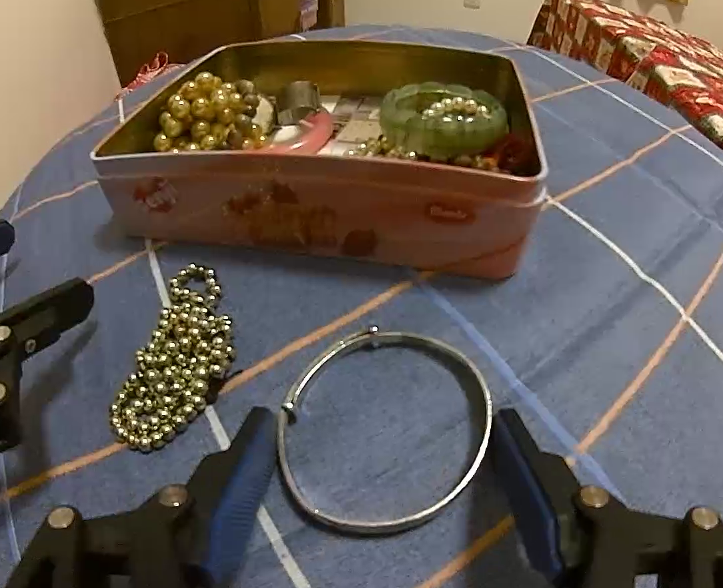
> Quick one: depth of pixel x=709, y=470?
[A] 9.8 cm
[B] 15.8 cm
A
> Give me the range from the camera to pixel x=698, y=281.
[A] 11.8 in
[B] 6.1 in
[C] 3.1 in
B
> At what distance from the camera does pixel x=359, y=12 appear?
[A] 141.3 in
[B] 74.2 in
B
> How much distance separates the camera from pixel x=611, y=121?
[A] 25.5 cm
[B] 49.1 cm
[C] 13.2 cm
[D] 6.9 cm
A
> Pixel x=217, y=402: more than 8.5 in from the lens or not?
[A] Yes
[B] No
B
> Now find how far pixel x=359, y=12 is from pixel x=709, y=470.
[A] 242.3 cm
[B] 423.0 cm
A
